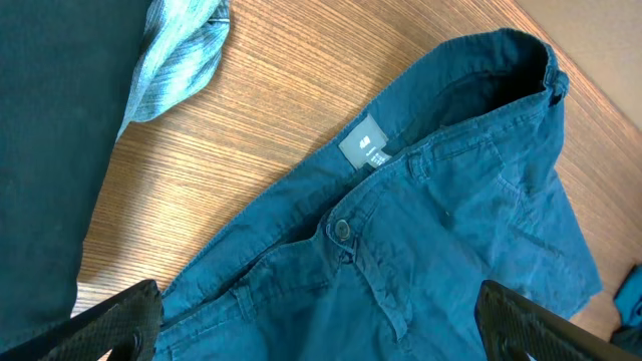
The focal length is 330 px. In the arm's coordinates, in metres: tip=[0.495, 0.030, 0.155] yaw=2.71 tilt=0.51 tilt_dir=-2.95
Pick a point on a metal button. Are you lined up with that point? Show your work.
Metal button: pixel (342, 227)
Going straight down, the gripper lands at: (229, 190)
Error right in the picture ≈ 0.072 m
Error up in the picture ≈ -0.023 m
Picture right, in the arm's axes = (cos(yaw), sin(yaw)) = (cos(2.71), sin(2.71)) = (-0.908, 0.418)
Picture up, in the arm's axes = (-sin(yaw), cos(yaw)) = (-0.418, -0.908)
Move = error right × picture right + error up × picture up = 0.072 × (-0.908, 0.418) + (-0.023) × (-0.418, -0.908) = (-0.056, 0.051) m
New position = tip + move = (0.495, 0.030) + (-0.056, 0.051) = (0.439, 0.081) m
Length of the move = √((-0.056)² + 0.051²) = 0.076 m
Lined up (within 0.02 m)? 0.076 ≥ 0.02, so no
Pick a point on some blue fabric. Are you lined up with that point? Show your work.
Blue fabric: pixel (186, 23)
Going straight down, the gripper lands at: (229, 190)
Error right in the picture ≈ -0.026 m
Error up in the picture ≈ 0.102 m
Picture right, in the arm's axes = (cos(yaw), sin(yaw)) = (cos(2.71), sin(2.71)) = (-0.908, 0.418)
Picture up, in the arm's axes = (-sin(yaw), cos(yaw)) = (-0.418, -0.908)
Move = error right × picture right + error up × picture up = -0.026 × (-0.908, 0.418) + 0.102 × (-0.418, -0.908) = (-0.019, -0.103) m
New position = tip + move = (0.495, 0.030) + (-0.019, -0.103) = (0.476, -0.073) m
Length of the move = √((-0.019)² + (-0.103)²) = 0.105 m
Lined up (within 0.02 m)? 0.105 ≥ 0.02, so no
